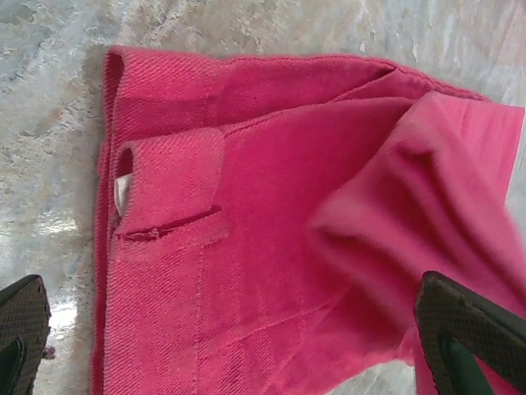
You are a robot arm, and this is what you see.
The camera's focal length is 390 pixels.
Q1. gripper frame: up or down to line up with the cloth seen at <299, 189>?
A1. down

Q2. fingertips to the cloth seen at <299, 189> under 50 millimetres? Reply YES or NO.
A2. NO

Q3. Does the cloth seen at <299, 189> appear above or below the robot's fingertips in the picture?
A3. above

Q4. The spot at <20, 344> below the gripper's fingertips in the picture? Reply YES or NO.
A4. YES

